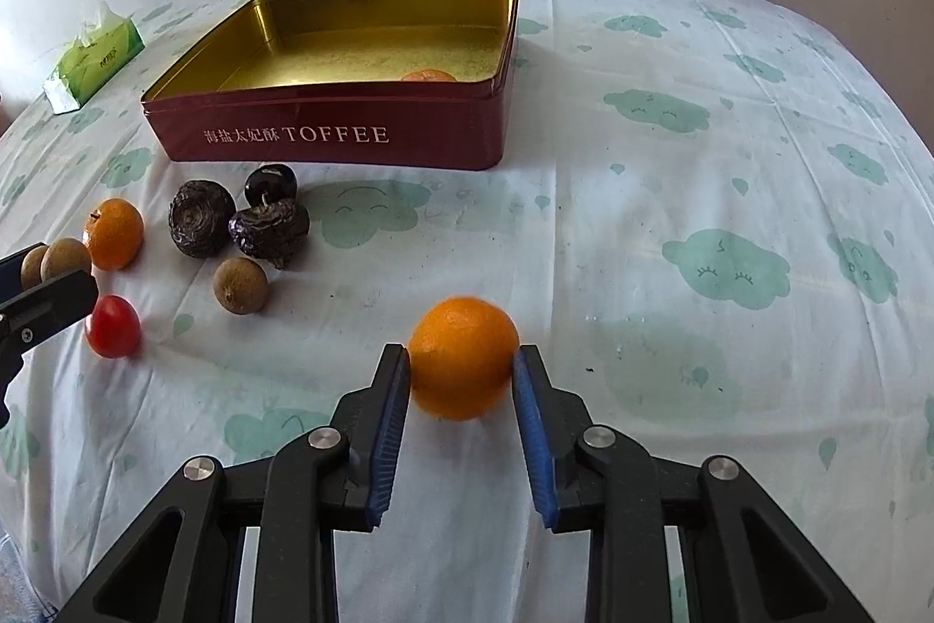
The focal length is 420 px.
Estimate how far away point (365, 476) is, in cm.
7.2
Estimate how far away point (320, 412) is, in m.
0.143
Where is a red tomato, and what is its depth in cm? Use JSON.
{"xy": [112, 327], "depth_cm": 14.2}
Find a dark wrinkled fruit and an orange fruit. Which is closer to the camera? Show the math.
Dark wrinkled fruit: pixel (200, 212), depth ≈ 17.9 cm
Orange fruit: pixel (463, 345), depth ≈ 10.4 cm
Depths: 10.4 < 17.9
Closer to the camera: orange fruit
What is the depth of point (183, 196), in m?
0.177
